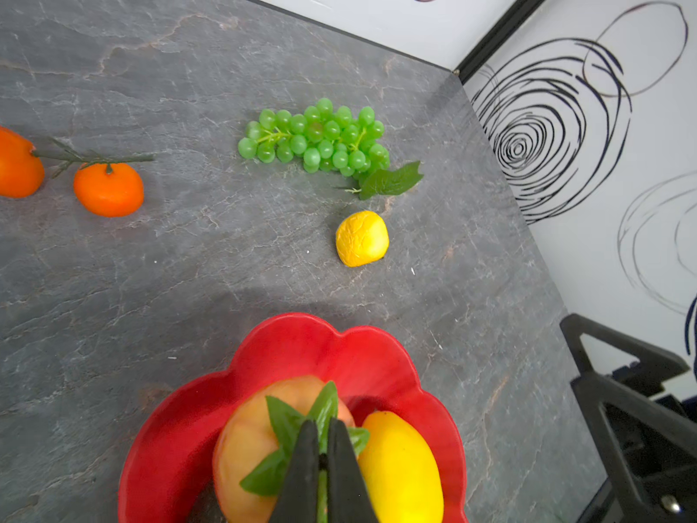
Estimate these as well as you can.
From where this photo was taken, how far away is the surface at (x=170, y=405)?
About 15.6cm.
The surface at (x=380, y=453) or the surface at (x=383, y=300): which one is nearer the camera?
the surface at (x=380, y=453)
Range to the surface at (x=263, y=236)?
Maybe 28.0cm.
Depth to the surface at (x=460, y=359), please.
About 36.4cm.
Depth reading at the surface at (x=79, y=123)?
Estimated at 22.5cm.
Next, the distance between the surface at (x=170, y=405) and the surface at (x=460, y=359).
About 31.5cm, straight-line.
